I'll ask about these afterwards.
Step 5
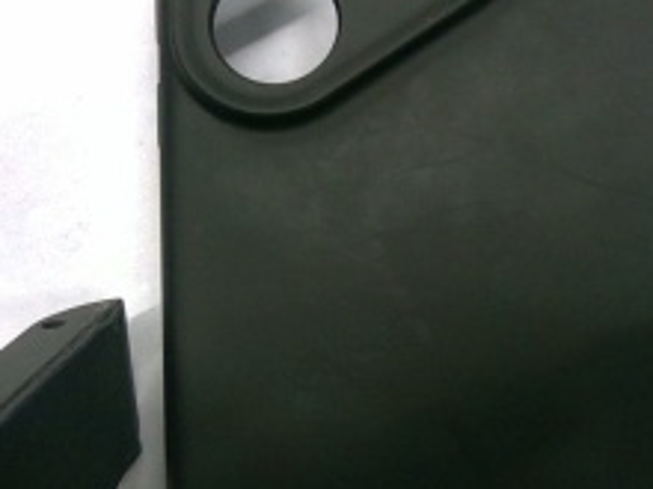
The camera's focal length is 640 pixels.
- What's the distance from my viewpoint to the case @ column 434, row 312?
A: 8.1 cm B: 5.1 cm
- A
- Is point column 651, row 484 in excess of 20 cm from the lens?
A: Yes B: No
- B
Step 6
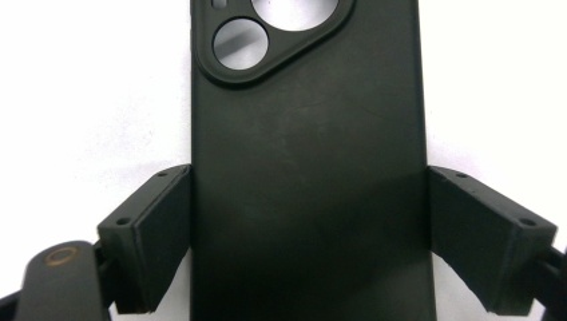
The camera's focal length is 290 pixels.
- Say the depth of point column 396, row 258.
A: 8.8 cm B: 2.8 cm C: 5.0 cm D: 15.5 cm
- A
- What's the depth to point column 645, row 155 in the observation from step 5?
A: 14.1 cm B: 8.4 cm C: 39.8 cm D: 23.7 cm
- B
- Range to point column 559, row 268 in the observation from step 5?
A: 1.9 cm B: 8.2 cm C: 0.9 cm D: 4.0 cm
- B
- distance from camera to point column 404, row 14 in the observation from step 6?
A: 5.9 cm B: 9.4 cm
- B
